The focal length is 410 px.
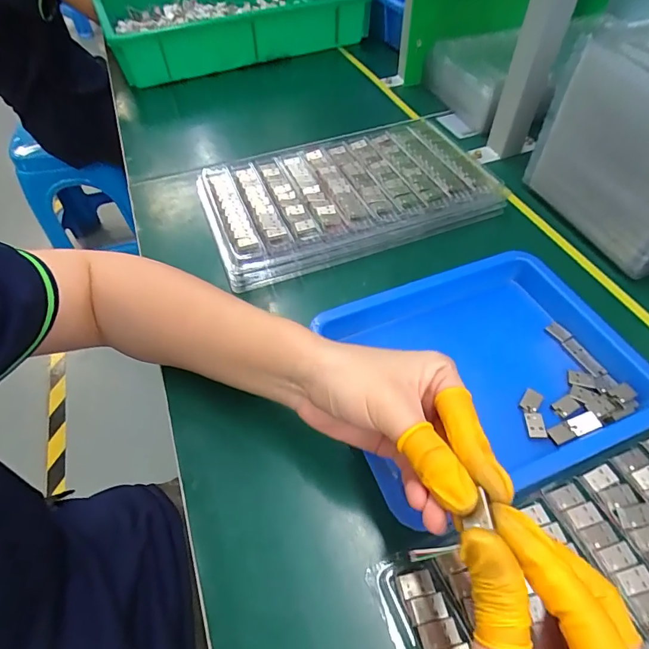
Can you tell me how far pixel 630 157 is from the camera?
66.6 centimetres

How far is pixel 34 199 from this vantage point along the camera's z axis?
124.2 cm

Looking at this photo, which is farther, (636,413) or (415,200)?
(415,200)

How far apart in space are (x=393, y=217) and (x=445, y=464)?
27.9 centimetres

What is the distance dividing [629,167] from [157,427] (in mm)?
1313

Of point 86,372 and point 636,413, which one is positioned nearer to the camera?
point 636,413

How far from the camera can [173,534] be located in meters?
0.397

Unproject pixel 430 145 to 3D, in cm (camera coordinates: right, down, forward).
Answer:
(12.4, -20.8, 48.0)

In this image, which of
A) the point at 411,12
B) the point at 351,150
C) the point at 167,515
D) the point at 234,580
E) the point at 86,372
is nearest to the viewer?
the point at 234,580

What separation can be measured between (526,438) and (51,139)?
1339 mm

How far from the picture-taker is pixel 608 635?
0.137 m

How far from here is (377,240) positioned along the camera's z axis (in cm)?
40.2

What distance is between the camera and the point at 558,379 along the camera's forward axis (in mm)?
312

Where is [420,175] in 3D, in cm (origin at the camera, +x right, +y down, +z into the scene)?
(10.3, -16.1, 44.6)

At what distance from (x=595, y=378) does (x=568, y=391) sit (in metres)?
0.024

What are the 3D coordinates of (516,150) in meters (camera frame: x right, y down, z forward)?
(0.232, -0.211, 0.499)

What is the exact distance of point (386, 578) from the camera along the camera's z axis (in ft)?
0.785

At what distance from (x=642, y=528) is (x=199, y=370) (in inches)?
11.73

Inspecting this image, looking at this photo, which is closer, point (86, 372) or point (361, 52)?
point (361, 52)

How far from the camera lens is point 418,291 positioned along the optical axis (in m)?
0.348

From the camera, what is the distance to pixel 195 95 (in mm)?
731

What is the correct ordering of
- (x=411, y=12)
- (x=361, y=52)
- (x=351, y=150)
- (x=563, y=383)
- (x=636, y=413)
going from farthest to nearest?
(x=361, y=52) > (x=411, y=12) > (x=351, y=150) > (x=563, y=383) > (x=636, y=413)

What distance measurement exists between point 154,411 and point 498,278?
3.869ft
